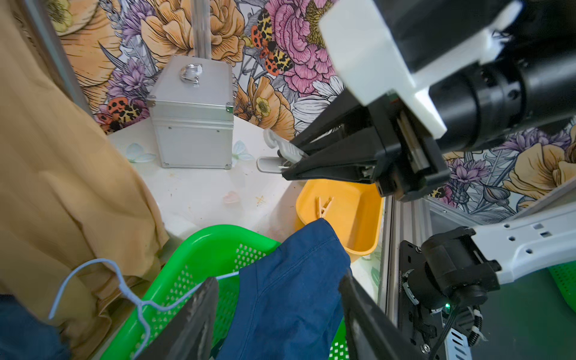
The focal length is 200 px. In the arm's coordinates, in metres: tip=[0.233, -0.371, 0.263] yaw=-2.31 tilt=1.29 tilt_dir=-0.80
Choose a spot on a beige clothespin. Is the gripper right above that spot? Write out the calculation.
Beige clothespin: at (320, 209)
Going straight down, the gripper lands at: (248, 352)
Error right in the image ≈ 0.142 m
Error up in the image ≈ 0.254 m
Image right, in the arm's axes = (cos(yaw), sin(yaw)) = (cos(-2.31), sin(-2.31)) = (-0.674, -0.739)
Image up, in the arm's axes = (-sin(yaw), cos(yaw)) = (0.739, -0.674)
Move = error right · image right + error up · image up = 0.142 · (-0.674, -0.739) + 0.254 · (0.739, -0.674) = (0.092, -0.276) m
New position = tip + move = (0.233, -0.371) + (0.092, -0.276) = (0.325, -0.647) m
Length of the move = √(0.092² + (-0.276)²) = 0.291 m
Lined up (within 0.02 m)? 0.291 ≥ 0.02, so no
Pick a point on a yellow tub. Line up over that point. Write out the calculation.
Yellow tub: at (358, 217)
Going straight down, the gripper lands at: (248, 352)
Error right in the image ≈ 0.240 m
Error up in the image ≈ 0.251 m
Image right, in the arm's axes = (cos(yaw), sin(yaw)) = (cos(-2.31), sin(-2.31)) = (-0.674, -0.739)
Image up, in the arm's axes = (-sin(yaw), cos(yaw)) = (0.739, -0.674)
Move = error right · image right + error up · image up = 0.240 · (-0.674, -0.739) + 0.251 · (0.739, -0.674) = (0.024, -0.347) m
New position = tip + move = (0.233, -0.371) + (0.024, -0.347) = (0.257, -0.718) m
Length of the move = √(0.024² + (-0.347)²) = 0.348 m
Lined up to begin with (within 0.02 m)? 0.348 ≥ 0.02, so no
